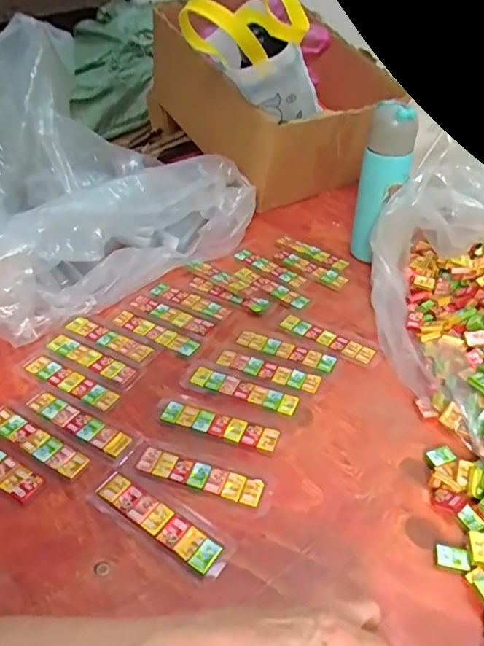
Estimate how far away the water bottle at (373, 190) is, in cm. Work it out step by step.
Edges: (400, 102), (361, 262)
True span ≈ 22.7 cm
Apparent span = sqrt((400 - 361)^2 + (262 - 102)^2) = 165 px
Focal length ≈ 500 px
Depth = focal length * true span / apparent span = 500 * 22.7 / 165 = 68.8 cm
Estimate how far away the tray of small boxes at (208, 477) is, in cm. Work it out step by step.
Edges: (139, 458), (262, 495)
True span ≈ 11.7 cm
Apparent span = sqrt((262 - 139)^2 + (495 - 458)^2) = 128 px
Depth = focal length * true span / apparent span = 500 * 11.7 / 128 = 45.7 cm
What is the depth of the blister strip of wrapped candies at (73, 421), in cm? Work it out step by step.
Edges: (31, 399), (125, 450)
True span ≈ 10.6 cm
Apparent span = sqrt((125 - 31)^2 + (450 - 399)^2) = 107 px
Depth = focal length * true span / apparent span = 500 * 10.6 / 107 = 49.5 cm
